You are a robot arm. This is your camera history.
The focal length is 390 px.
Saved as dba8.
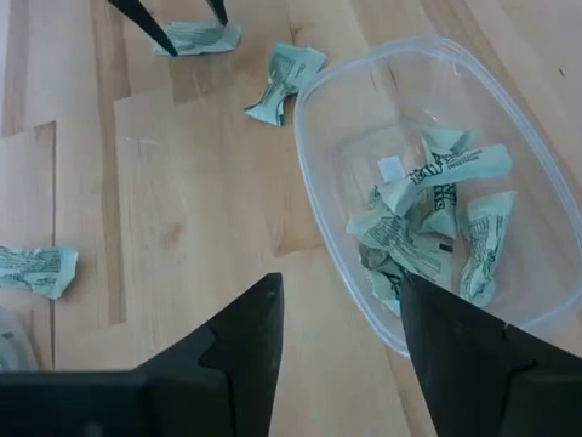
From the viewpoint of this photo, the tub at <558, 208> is 19.3 centimetres away.
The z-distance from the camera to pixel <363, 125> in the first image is 23.3 centimetres.
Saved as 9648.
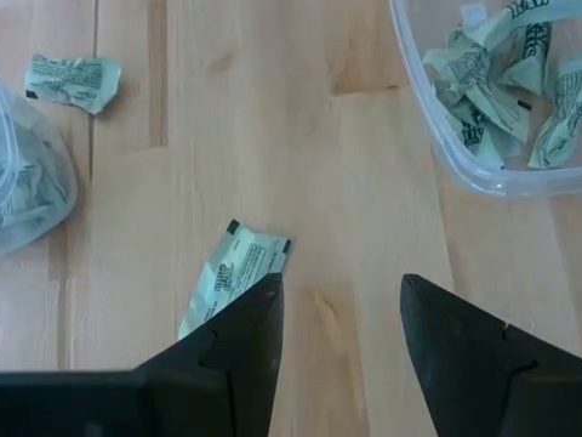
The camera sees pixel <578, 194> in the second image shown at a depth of 16.5 centimetres.
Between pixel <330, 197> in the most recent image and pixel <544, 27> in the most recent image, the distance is 12.0 centimetres.
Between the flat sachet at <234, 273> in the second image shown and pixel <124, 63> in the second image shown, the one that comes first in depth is the flat sachet at <234, 273> in the second image shown.
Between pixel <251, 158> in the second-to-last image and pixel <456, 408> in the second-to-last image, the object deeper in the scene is pixel <251, 158> in the second-to-last image.
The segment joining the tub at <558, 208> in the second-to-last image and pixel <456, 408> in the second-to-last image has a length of 16.5 centimetres.
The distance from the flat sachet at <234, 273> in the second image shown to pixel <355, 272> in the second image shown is 5.5 centimetres.
